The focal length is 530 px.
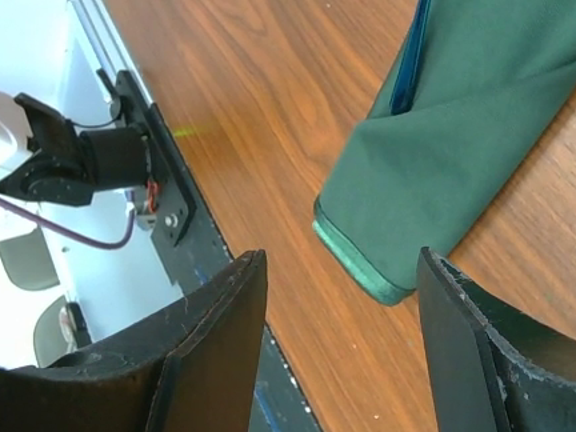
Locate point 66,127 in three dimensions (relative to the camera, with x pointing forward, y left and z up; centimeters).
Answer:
(50.3, 20.3, 8.2)

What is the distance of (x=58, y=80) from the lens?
81.0 centimetres

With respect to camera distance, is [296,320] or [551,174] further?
[296,320]

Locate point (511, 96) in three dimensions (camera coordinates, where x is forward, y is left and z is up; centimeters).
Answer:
(21.0, -9.4, 5.0)

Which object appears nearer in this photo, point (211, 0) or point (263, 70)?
point (263, 70)

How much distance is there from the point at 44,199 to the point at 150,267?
0.166 meters

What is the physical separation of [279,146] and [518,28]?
21.2 cm

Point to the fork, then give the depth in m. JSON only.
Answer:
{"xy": [422, 30], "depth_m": 0.246}

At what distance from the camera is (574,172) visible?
0.698ft

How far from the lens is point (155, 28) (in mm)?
526

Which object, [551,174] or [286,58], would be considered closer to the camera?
[551,174]

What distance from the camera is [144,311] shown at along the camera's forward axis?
0.680 m

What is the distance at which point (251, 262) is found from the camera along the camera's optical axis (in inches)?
5.24

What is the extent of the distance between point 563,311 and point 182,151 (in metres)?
0.390

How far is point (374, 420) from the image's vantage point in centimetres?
35.7

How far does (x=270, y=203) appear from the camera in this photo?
413 millimetres

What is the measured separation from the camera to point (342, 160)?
0.993 ft

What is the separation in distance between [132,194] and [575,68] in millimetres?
512
